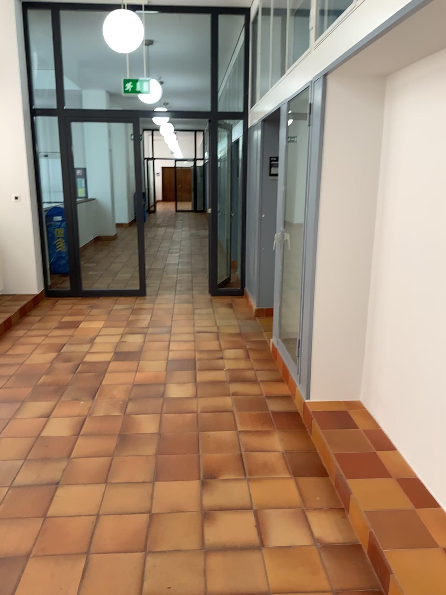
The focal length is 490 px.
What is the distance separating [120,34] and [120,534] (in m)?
4.05

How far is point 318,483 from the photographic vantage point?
2.62 meters

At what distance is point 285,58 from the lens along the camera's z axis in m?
4.19

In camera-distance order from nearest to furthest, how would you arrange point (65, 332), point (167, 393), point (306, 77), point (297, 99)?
point (306, 77)
point (297, 99)
point (167, 393)
point (65, 332)

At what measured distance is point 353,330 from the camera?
10.7ft

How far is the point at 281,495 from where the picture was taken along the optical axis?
252 centimetres

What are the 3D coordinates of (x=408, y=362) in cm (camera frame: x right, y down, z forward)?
(98, 37, 258)

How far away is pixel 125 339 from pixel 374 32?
11.6 feet

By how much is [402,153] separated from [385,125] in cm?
33

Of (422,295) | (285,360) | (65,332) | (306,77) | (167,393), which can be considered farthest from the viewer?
(65,332)

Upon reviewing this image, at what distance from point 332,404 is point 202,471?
1.07 meters

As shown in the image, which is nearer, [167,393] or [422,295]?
[422,295]

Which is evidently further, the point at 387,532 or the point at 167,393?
the point at 167,393

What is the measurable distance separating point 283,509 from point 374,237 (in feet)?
5.51

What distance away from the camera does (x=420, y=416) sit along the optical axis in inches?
96.1

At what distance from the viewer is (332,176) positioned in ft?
9.99

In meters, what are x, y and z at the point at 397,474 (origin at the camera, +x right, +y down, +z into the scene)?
(0.89, 0.93, 2.51)

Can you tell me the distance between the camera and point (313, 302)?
319 cm

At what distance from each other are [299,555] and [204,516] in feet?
1.59

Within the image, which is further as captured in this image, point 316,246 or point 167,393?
point 167,393

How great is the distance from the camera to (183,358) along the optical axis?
4.36m

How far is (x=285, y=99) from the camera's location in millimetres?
3479

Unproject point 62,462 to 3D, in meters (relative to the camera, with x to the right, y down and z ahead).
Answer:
(-0.90, 0.97, 2.78)
